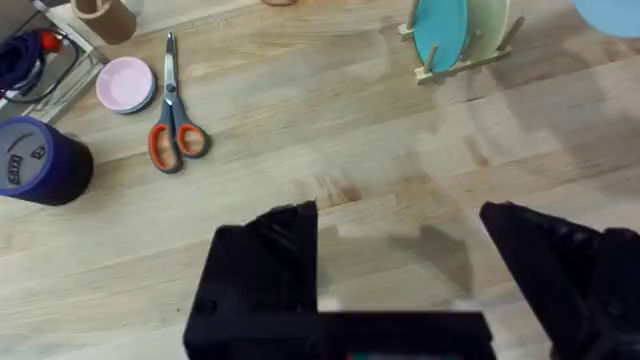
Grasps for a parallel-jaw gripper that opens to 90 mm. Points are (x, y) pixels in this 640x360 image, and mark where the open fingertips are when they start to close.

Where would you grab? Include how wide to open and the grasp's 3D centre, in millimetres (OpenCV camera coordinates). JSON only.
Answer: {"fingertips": [[107, 111], [151, 64]], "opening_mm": 90, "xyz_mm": [-264, -135, 513]}

